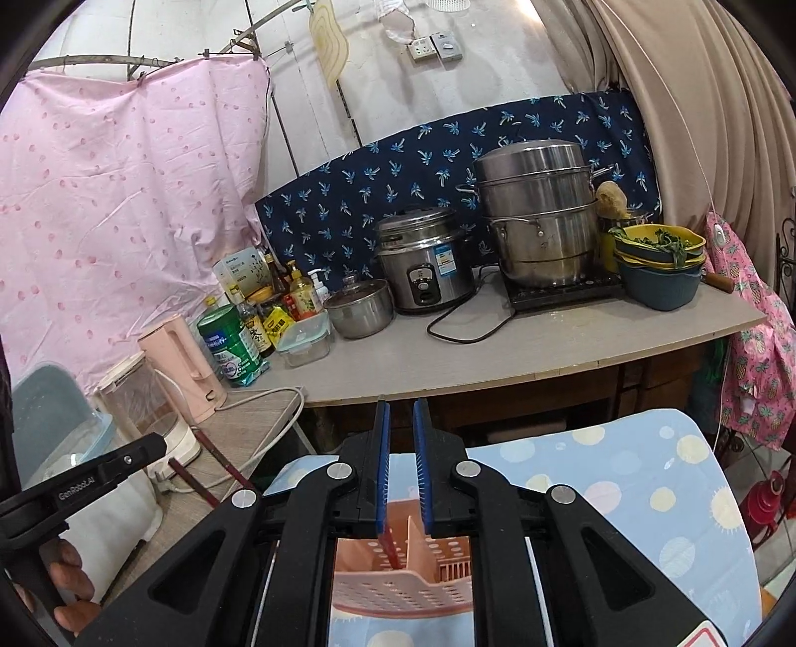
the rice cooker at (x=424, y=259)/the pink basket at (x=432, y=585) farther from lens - the rice cooker
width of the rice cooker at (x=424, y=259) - 8.9in
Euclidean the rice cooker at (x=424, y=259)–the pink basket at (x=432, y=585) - 26.9in
